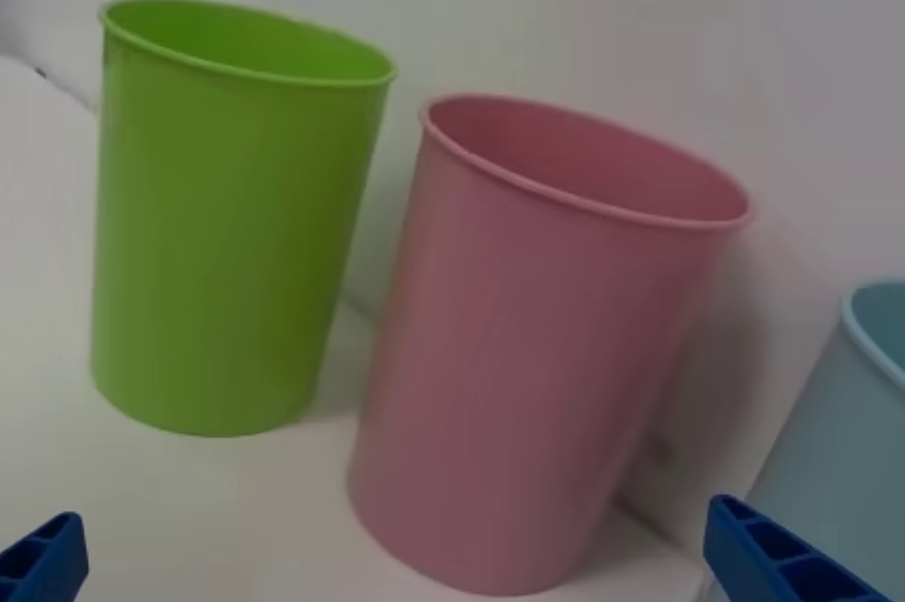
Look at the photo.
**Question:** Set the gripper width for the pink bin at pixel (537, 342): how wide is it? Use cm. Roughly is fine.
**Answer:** approx. 14 centimeters

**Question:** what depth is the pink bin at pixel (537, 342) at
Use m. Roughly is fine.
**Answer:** approx. 0.36 meters

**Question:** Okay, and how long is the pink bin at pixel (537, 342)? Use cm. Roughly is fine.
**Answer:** approx. 27 centimeters

